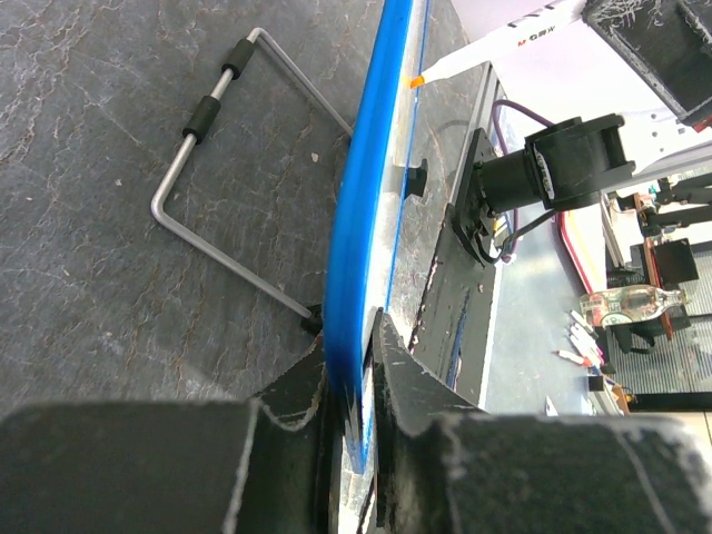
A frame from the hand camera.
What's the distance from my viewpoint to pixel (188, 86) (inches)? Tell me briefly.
The depth of pixel (188, 86) is 8.7 in.

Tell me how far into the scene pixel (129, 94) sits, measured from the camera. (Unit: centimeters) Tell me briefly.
The distance between the lens and pixel (129, 94) is 19.5 cm.

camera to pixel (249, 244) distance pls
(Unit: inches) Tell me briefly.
Pixel (249, 244) is at a depth of 9.1 in.

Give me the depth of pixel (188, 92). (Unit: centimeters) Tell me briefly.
In camera coordinates, pixel (188, 92) has a depth of 22.0 cm.

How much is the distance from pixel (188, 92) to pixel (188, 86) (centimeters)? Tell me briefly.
From pixel (188, 92) to pixel (188, 86) it is 0.4 cm.

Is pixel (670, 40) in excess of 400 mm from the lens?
No

